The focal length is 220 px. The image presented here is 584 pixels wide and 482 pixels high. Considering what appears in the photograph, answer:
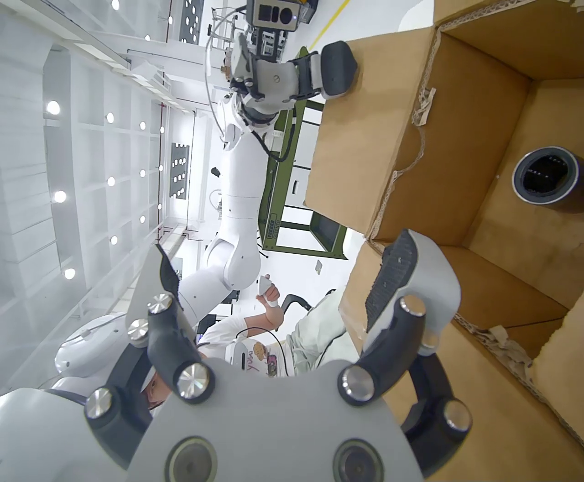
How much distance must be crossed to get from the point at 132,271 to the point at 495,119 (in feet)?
22.311

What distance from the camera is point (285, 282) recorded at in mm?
3033

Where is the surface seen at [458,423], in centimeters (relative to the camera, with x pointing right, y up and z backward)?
(4.9, -5.3, -5.3)

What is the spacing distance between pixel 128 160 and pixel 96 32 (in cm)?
257.8

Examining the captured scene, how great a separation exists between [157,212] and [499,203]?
7577 millimetres

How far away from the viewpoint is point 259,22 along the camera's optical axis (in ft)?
0.820

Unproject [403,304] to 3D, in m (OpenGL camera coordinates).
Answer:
(0.041, -0.025, -0.072)

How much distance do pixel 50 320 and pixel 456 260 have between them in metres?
5.682

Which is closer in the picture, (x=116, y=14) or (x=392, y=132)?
(x=392, y=132)

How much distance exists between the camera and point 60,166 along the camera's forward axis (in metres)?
3.664

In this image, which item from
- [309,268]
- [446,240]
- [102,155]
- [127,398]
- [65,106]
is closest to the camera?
[127,398]

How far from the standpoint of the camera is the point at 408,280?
0.254 ft

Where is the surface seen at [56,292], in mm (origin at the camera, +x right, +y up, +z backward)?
(-4153, -1109, -3716)

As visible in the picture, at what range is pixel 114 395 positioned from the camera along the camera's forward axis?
0.060 m

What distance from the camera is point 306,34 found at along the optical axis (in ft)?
10.477

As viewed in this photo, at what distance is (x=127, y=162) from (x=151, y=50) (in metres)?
2.537

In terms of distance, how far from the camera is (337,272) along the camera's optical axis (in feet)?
5.758

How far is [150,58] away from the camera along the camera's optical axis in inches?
172.71

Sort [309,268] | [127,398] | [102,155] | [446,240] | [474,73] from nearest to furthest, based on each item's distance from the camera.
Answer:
1. [127,398]
2. [474,73]
3. [446,240]
4. [309,268]
5. [102,155]

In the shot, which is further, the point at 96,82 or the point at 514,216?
the point at 96,82

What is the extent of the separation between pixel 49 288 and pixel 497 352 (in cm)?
559.7

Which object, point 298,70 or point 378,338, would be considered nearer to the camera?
point 378,338

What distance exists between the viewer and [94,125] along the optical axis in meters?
4.139
